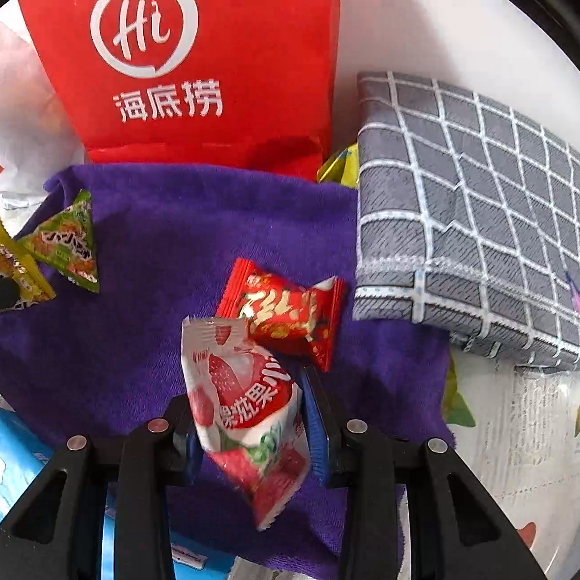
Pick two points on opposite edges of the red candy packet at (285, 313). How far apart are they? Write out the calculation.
Physical span: about 6.7 cm
Opposite edges: (221, 298), (338, 326)
Span in pixels = sqrt((338 - 221)^2 + (326 - 298)^2) = 120 px
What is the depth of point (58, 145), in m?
0.197
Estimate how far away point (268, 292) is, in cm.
14.2
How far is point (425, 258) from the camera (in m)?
0.113
